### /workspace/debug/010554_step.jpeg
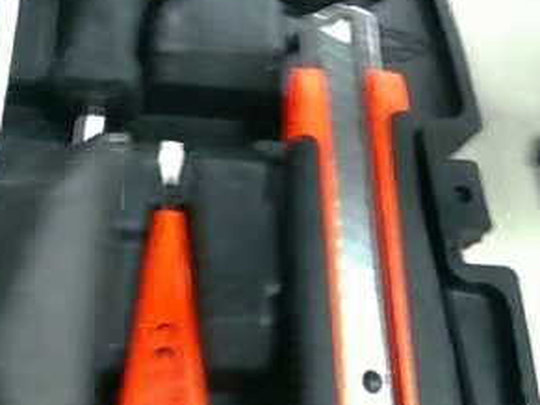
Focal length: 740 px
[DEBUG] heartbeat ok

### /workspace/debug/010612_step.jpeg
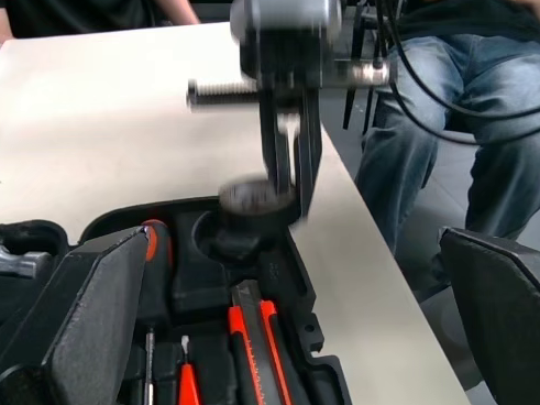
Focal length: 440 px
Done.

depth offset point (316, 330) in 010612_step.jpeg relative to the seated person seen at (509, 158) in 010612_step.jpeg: -65.7 centimeters
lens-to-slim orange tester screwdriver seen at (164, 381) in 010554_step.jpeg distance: 14.8 centimeters
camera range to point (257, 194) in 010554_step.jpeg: 17.3 centimeters
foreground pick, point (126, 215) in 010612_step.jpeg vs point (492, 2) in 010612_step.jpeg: point (126, 215) in 010612_step.jpeg
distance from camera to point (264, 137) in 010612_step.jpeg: 24.7 centimeters
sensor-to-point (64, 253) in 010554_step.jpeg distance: 7.9 centimeters
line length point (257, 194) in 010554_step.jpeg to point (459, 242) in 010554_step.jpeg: 4.8 centimeters
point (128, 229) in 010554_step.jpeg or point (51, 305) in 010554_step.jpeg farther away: point (128, 229) in 010554_step.jpeg
